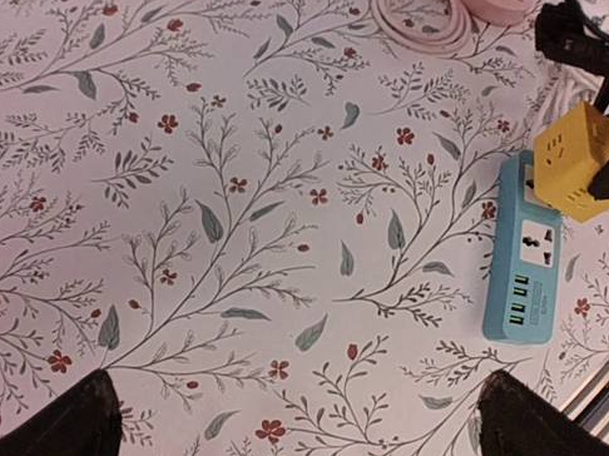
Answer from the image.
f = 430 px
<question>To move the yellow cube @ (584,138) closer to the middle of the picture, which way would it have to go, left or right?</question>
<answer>left</answer>
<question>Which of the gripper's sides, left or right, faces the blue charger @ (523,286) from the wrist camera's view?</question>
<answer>right</answer>
